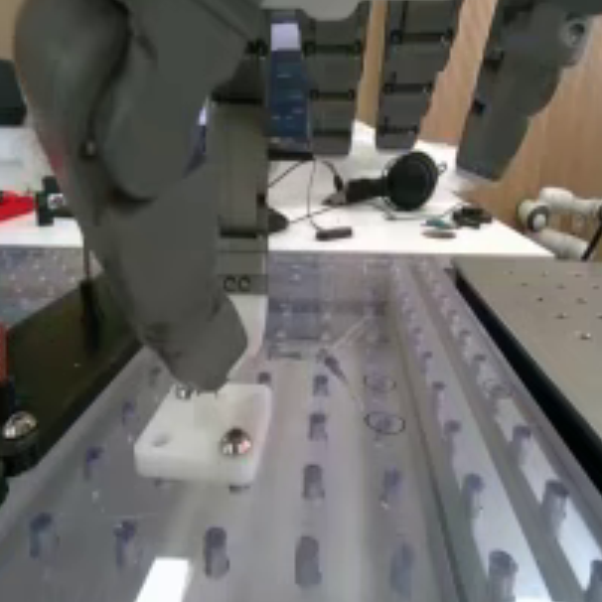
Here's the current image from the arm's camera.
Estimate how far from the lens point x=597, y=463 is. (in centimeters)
14.9 centimeters
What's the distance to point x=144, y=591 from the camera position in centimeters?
9.9 centimeters
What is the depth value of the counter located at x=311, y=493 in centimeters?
12.5 centimeters
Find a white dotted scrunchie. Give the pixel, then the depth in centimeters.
Not in the image
